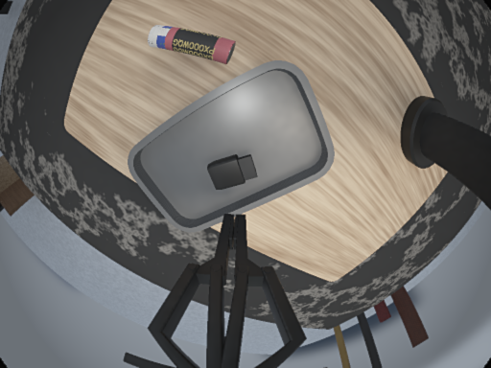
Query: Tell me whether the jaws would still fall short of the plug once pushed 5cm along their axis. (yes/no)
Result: no
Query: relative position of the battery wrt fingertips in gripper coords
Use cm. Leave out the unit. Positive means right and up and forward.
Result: -3.1, 14.1, 2.8
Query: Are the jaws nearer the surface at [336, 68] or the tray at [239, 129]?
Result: tray
